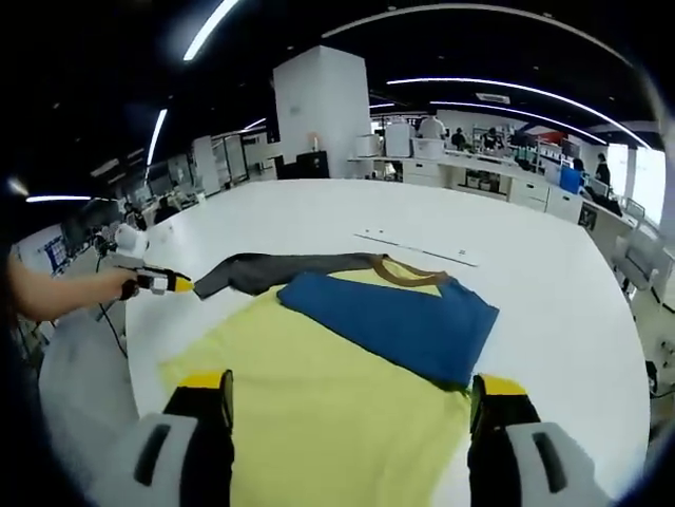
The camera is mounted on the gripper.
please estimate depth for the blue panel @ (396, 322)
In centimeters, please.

28 cm

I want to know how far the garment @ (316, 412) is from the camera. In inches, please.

8 in

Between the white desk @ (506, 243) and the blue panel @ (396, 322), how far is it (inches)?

15 in

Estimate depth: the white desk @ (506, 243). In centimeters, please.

45 cm

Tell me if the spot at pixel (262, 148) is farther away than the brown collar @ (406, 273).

yes

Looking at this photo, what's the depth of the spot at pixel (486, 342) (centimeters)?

24 cm

